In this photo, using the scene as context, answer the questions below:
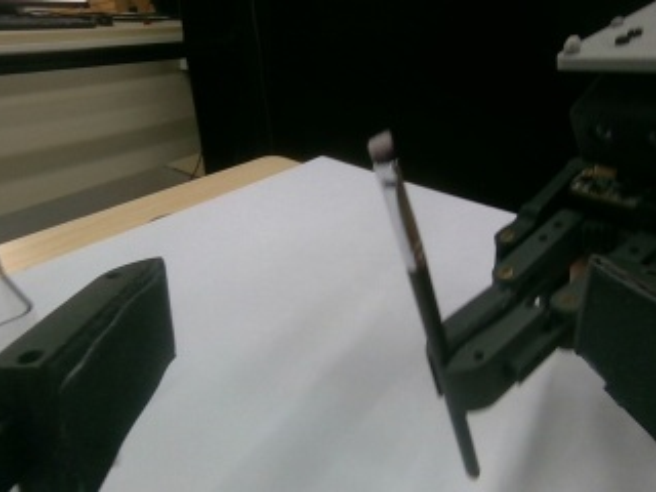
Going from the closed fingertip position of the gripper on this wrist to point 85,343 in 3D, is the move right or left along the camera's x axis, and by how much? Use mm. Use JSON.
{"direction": "left", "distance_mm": 46}

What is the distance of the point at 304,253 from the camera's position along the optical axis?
1.374 ft

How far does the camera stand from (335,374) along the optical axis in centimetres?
29.0

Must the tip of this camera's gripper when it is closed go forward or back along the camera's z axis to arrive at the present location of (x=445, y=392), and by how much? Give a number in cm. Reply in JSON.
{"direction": "forward", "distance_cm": 2.9}

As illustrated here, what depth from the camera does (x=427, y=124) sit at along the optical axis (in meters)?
1.14

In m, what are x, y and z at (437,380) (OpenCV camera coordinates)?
(0.036, 0.045, 0.147)

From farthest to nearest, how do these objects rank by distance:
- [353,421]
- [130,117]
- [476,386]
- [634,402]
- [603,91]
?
[130,117], [353,421], [603,91], [476,386], [634,402]

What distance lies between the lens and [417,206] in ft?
1.70

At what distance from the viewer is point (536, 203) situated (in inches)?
7.45

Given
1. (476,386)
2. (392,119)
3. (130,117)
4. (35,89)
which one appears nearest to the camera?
(476,386)

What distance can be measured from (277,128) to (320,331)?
1.28m

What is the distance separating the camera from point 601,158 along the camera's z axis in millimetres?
176

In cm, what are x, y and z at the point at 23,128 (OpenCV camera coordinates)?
(-90.0, -34.9, 131.1)

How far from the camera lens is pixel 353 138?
1.30m

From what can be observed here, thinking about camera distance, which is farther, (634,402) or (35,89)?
(35,89)

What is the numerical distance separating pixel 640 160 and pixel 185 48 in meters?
1.28

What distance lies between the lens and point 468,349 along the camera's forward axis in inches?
5.56

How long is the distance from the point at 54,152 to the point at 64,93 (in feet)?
0.62

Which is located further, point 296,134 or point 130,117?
point 130,117

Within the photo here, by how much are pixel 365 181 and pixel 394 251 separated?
6.86 inches

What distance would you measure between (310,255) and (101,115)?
1385mm

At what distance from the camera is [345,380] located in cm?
28.6

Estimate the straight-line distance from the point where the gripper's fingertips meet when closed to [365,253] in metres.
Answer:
0.31

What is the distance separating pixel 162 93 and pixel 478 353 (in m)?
1.76

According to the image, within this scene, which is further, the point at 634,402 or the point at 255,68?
the point at 255,68

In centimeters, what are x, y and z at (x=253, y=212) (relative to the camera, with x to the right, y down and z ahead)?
(-8.2, -3.7, 48.6)

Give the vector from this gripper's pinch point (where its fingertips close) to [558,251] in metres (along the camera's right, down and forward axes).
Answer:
(0.081, -0.005, 0.061)
